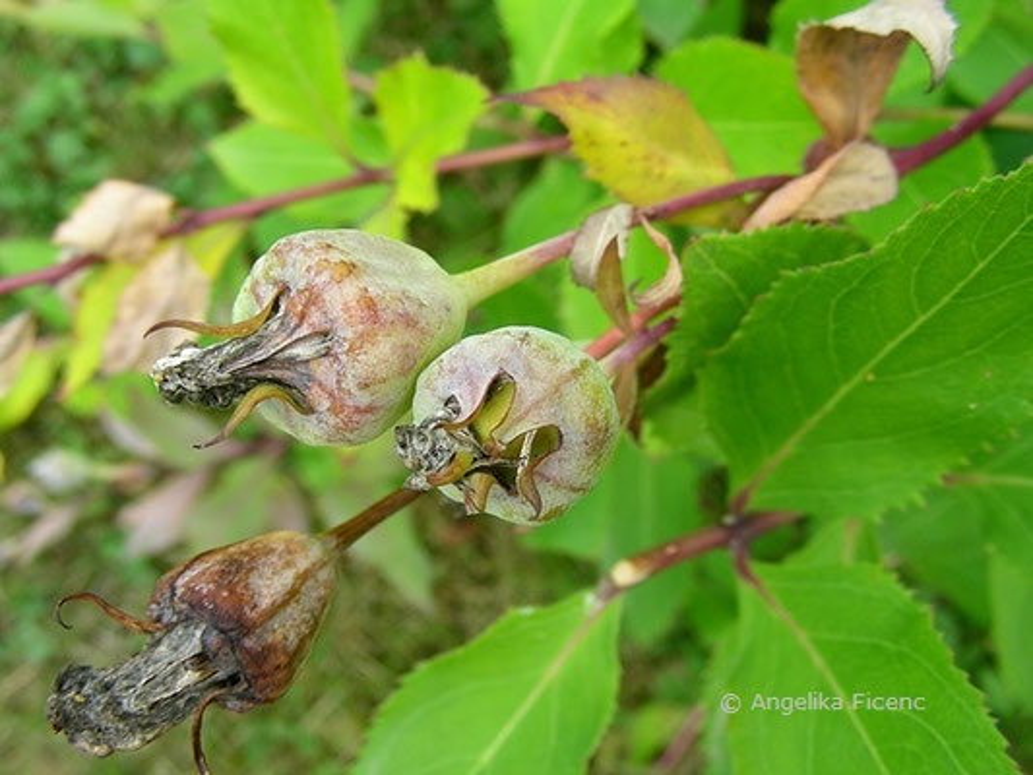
nearest to cam (the spot at pixel (340, 353)|the spot at pixel (832, 502)): The spot at pixel (340, 353)
lens-to-brown seed capsule @ (322, 338) distance: 96 mm
the withered leaf @ (638, 138) z-depth: 120 mm
the withered leaf @ (638, 138) distance from the brown seed capsule @ (322, 338): 37 mm
range to the spot at pixel (733, 405): 126 mm
